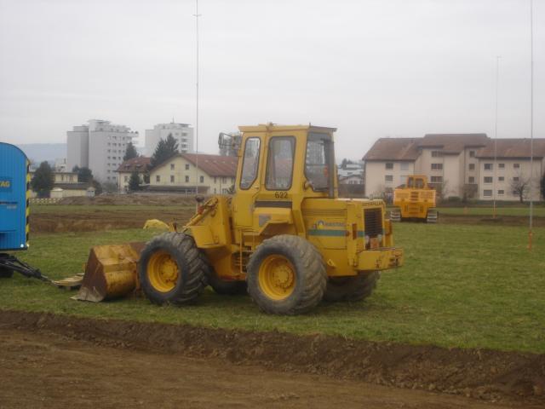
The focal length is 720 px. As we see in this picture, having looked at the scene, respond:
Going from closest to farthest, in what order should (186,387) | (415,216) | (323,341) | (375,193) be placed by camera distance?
1. (186,387)
2. (323,341)
3. (415,216)
4. (375,193)

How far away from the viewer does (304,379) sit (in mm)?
8211

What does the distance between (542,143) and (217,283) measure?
68.2m

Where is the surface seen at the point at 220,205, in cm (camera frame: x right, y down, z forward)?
(-86, 2, 1198)

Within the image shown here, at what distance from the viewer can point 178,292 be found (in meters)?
11.7

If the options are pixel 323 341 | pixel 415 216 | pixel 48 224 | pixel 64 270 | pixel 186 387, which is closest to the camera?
pixel 186 387

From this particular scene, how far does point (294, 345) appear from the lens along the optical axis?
363 inches

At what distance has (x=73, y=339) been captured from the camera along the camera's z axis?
10.2 m

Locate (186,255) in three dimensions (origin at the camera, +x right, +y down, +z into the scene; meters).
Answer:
(-1.40, 0.82, 11.63)

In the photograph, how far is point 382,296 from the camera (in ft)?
42.8

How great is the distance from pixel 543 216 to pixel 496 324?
125ft

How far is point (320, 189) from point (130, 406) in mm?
5657

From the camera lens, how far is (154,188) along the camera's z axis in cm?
7131

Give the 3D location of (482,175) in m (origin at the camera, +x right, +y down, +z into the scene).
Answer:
(21.85, -3.06, 74.94)

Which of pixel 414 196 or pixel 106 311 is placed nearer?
pixel 106 311

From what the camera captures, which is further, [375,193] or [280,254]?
[375,193]

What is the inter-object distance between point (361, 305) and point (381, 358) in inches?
143

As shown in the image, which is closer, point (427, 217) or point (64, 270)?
point (64, 270)

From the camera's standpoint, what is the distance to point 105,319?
10789mm

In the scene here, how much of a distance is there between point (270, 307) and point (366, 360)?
105 inches

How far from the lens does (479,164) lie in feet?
246

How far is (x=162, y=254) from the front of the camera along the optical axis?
476 inches

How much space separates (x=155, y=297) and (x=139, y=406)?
16.5 feet
